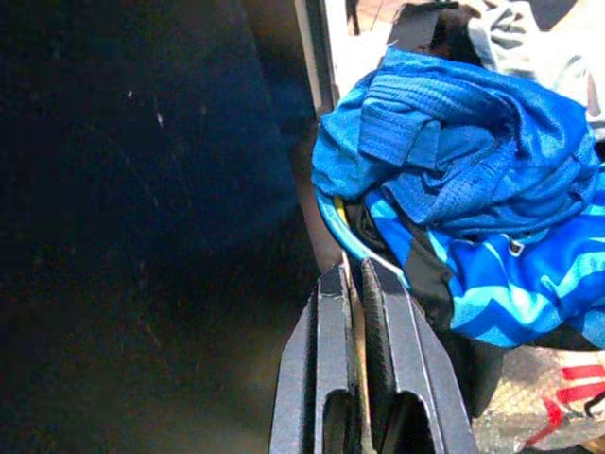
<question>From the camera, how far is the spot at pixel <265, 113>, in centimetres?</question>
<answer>Roughly 28.1 centimetres.</answer>
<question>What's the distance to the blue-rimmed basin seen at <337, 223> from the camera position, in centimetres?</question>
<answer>About 37.6 centimetres.</answer>
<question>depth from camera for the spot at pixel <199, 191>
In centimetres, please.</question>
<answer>Around 20.9 centimetres.</answer>
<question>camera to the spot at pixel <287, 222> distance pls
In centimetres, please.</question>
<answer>35.2 centimetres or so.</answer>
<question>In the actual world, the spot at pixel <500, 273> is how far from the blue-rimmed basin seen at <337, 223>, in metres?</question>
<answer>About 0.148 metres apart.</answer>
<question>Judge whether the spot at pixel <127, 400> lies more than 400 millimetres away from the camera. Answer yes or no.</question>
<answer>No.</answer>
